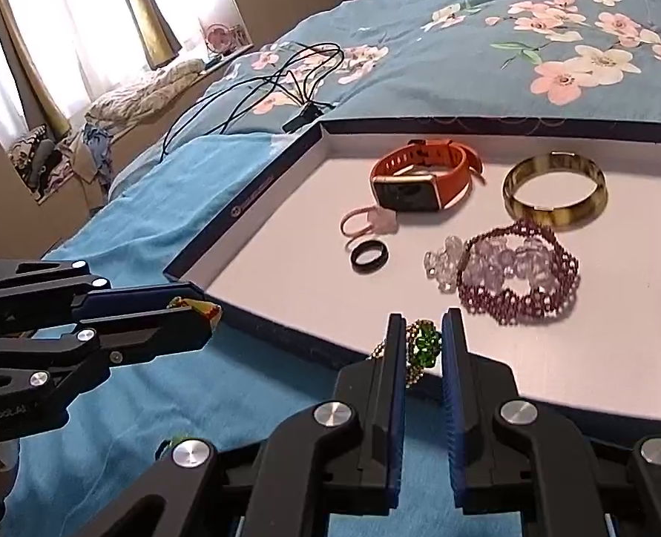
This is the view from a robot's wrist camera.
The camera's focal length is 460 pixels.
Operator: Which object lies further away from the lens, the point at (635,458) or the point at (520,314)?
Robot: The point at (520,314).
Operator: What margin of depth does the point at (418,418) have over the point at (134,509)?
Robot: 4.7 in.
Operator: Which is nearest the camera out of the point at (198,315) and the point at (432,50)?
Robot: The point at (198,315).
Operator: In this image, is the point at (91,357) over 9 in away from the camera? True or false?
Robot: False.
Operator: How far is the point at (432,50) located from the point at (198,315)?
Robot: 22.4 in.
